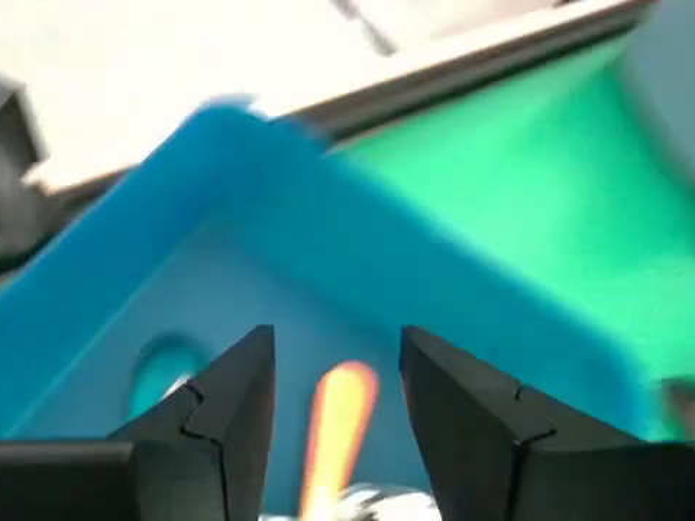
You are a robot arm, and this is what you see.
Prompt: How far is the fingertip position from the orange-red handle at pixel (338, 413)?
Response: The gap is 8.8 centimetres.

